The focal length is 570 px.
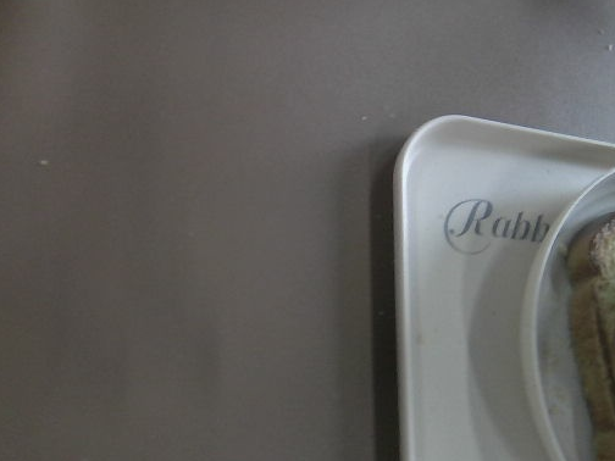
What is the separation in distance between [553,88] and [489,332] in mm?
139

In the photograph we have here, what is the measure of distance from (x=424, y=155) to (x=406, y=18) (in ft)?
0.237

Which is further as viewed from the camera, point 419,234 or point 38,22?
point 419,234

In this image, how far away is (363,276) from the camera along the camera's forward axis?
0.249 metres

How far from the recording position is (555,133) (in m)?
0.291

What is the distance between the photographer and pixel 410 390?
9.44 inches

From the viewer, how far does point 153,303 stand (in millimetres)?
217

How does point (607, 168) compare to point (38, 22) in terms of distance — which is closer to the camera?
point (38, 22)

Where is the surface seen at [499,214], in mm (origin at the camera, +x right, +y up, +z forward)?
(93, 8, 279)

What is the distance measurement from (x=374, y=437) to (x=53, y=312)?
0.447ft

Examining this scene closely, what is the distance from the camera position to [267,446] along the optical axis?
8.63 inches

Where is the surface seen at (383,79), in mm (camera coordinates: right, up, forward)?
(36, 72, 275)

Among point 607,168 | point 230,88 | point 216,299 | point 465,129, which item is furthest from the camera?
point 607,168

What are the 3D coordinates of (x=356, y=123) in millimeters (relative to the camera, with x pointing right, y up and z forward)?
(23, 49, 265)

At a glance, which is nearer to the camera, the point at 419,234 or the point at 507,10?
the point at 419,234

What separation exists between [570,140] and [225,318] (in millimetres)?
197

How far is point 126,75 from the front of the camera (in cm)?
23.3

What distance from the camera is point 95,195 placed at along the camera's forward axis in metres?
0.219

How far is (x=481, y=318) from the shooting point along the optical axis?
0.263 metres

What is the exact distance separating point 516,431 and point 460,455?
0.031 m

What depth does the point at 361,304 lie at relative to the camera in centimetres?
24.6

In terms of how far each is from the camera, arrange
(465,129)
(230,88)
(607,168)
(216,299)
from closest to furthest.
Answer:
(216,299) < (230,88) < (465,129) < (607,168)

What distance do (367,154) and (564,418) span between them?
152 mm
